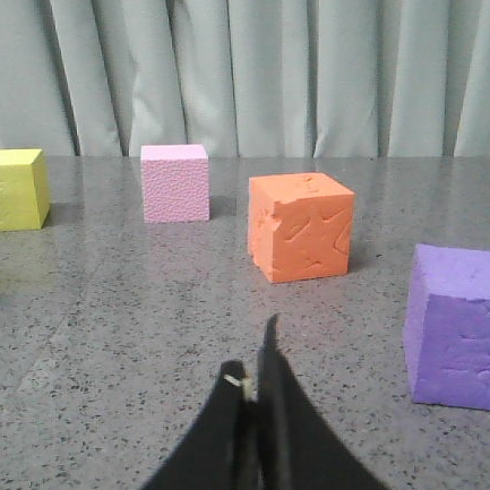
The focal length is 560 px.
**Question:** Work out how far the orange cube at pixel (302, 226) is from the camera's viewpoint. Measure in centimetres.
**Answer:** Looks like 38.2 centimetres.

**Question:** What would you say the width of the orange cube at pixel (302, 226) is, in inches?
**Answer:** Just about 3.1 inches.

